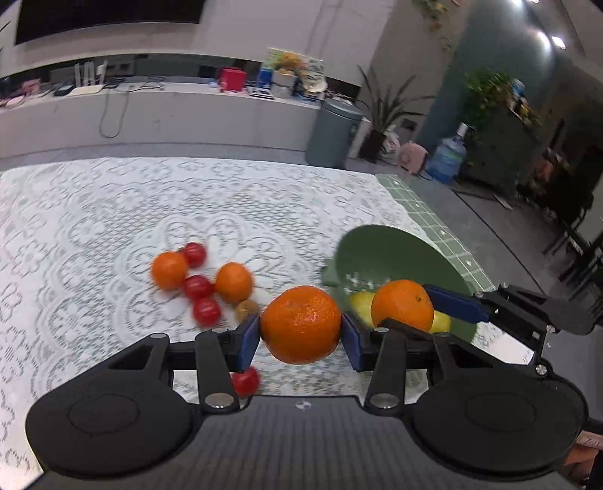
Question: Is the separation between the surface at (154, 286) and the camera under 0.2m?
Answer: nope

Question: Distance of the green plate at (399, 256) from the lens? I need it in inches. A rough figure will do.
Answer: about 15in

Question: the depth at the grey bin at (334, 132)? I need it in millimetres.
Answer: about 1471mm

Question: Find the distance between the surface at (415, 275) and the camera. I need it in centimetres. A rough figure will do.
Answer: about 38cm

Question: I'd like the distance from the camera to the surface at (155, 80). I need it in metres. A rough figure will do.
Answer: about 1.27m

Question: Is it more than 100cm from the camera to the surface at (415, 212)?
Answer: nope

